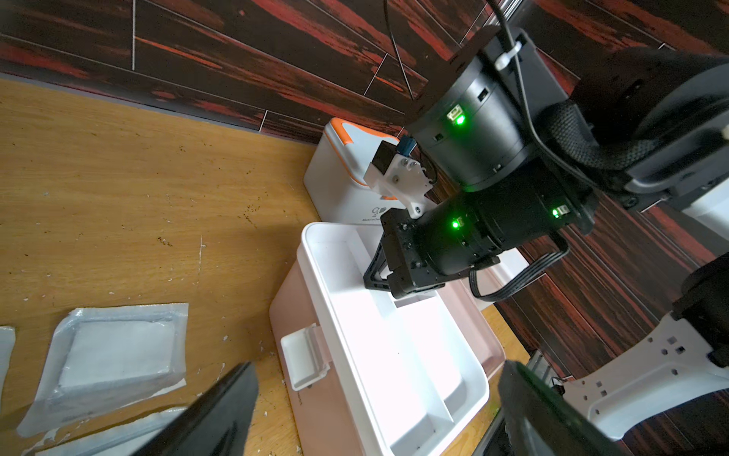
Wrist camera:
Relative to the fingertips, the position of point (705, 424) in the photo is lower.
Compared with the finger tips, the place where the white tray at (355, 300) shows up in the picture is higher.
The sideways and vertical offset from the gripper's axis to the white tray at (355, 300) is 1.9 cm to the left and 9.5 cm down.
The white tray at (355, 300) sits 17.7 cm from the gripper's fingertips.
